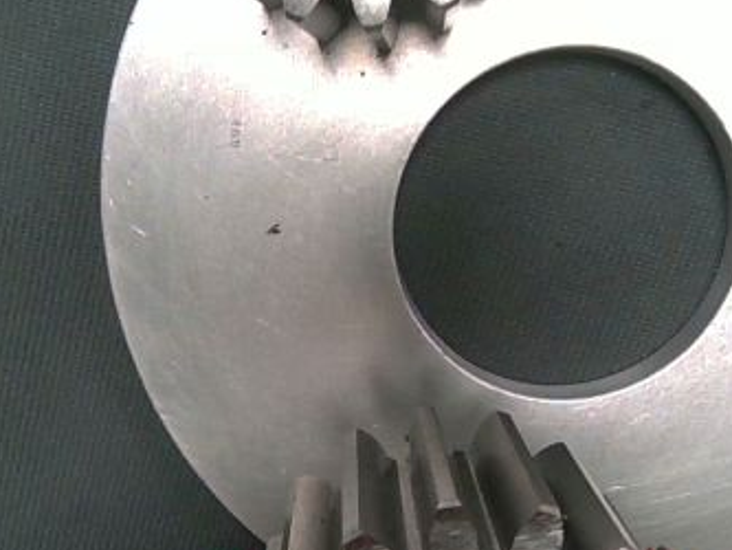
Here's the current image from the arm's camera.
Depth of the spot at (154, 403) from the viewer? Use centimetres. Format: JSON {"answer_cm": 13.0}
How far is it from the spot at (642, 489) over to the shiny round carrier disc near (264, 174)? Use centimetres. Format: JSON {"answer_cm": 7.4}
